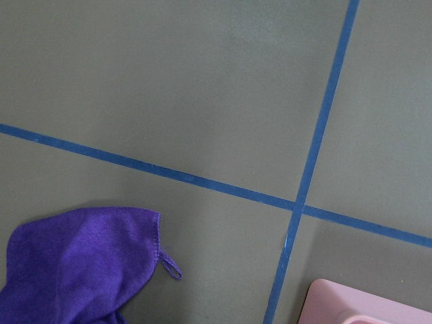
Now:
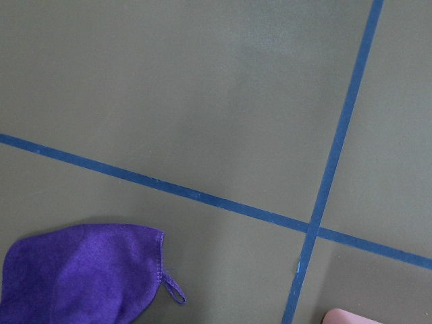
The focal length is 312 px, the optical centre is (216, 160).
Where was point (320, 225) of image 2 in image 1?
[305, 203]
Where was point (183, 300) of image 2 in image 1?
[179, 275]
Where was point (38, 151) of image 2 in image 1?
[36, 140]
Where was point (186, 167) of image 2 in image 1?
[179, 152]
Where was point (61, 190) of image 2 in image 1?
[60, 177]
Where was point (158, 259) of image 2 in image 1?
[155, 238]
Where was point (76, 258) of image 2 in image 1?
[78, 239]
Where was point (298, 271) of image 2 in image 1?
[285, 246]
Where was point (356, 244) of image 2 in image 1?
[338, 219]
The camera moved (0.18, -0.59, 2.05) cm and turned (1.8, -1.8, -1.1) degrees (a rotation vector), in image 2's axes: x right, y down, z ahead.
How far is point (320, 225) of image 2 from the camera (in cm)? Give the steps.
Match in image 1: (305, 203)
Lens distortion: small
Without the rotation = (305, 203) rotated by (-1.8, 1.8, 1.1) degrees = (315, 215)
Parallax in y = 215 − 225 = -10 px
Pixels from centre = 215 − 160 = 55 px
Depth = (focal length × move down − pixels from centre × move ahead) / parallax = (312 × (-0.59) − 55 × 2.05) / (-10) = (-184.08 − 112.75) / (-10) = -296.83 / (-10) = 29.7 cm
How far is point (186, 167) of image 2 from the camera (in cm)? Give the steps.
Match in image 1: (179, 152)
Lens distortion: small
Without the rotation = (179, 152) rotated by (-1.8, 1.8, 1.1) degrees = (189, 161)
Parallax in y = 161 − 167 = -6 px, too small to triangulate
Depth ≈ 31.2 cm
